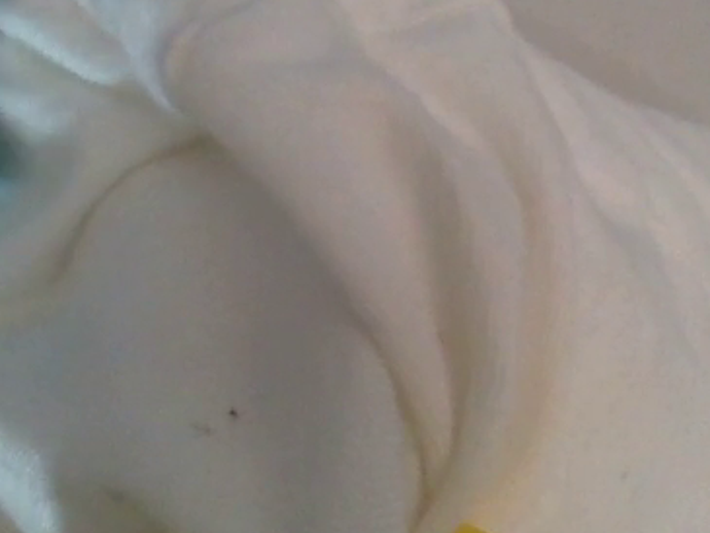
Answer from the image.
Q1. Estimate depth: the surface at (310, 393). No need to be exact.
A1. The surface at (310, 393) sits about 8 centimeters away.

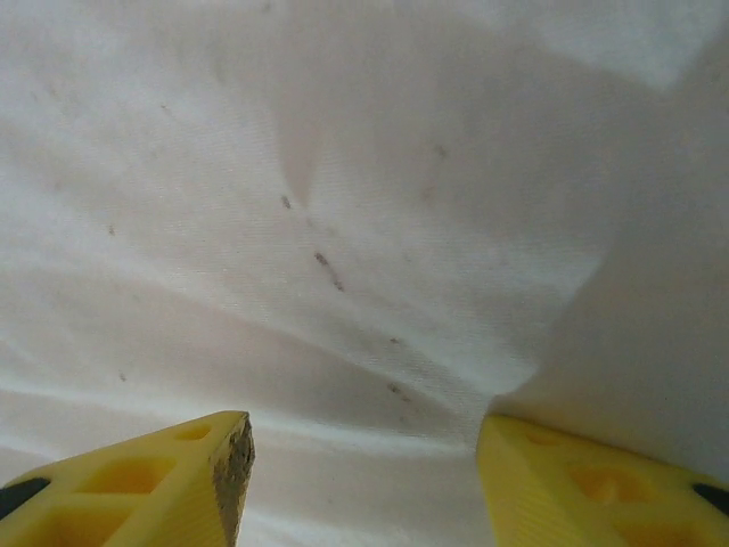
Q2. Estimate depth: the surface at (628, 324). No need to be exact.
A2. The surface at (628, 324) sits about 7 centimeters away.

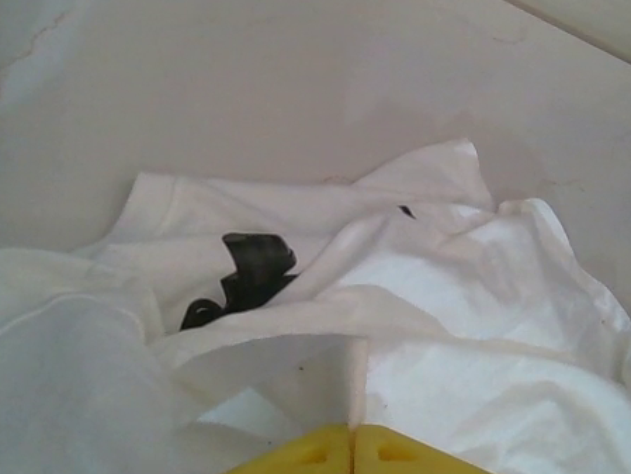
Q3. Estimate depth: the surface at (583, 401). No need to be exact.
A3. The surface at (583, 401) sits about 42 centimeters away.

